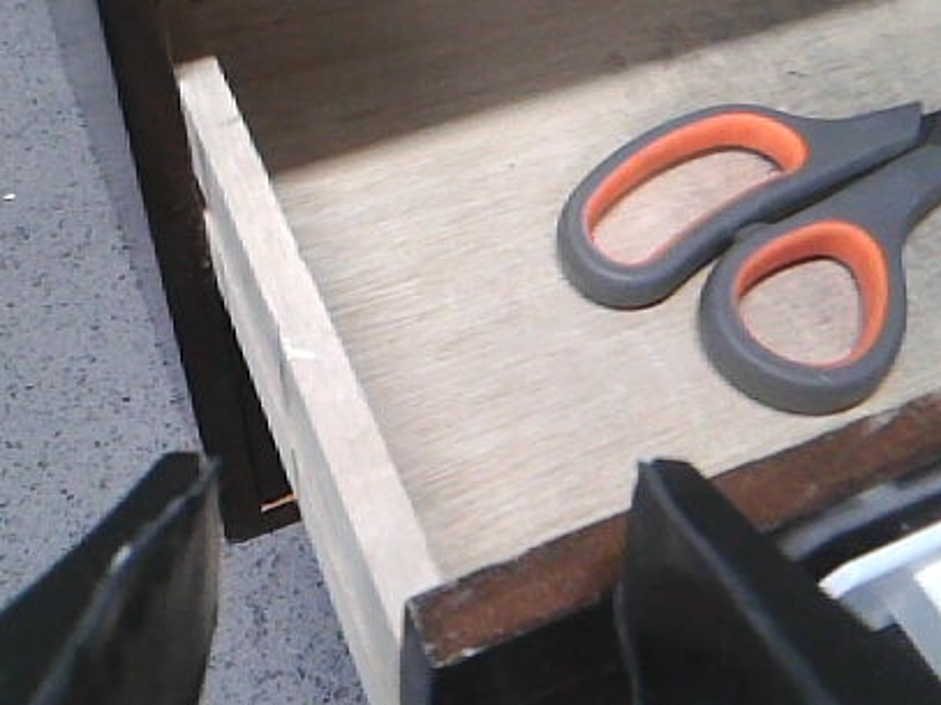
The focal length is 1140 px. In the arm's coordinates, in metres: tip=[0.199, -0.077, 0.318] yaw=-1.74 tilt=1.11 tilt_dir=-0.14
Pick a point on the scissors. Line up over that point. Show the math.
Scissors: pixel (845, 199)
Going straight down, the gripper lands at: (425, 636)
Error right in the picture ~ 0.094 m
Error up in the picture ~ 0.125 m
Picture right, in the arm's axes = (cos(yaw), sin(yaw)) = (cos(-1.74), sin(-1.74)) = (-0.168, -0.986)
Picture up, in the arm's axes = (-sin(yaw), cos(yaw)) = (0.986, -0.168)
Move = error right * picture right + error up * picture up = 0.094 * (-0.168, -0.986) + 0.125 * (0.986, -0.168) = (0.107, -0.114) m
Goal = tip + move = (0.199, -0.077) + (0.107, -0.114) = (0.306, -0.191) m
Length of the move = sqrt(0.107**2 + (-0.114)**2) = 0.156 m
Already lined up (within 0.02 m)? 0.156 >= 0.02, so no
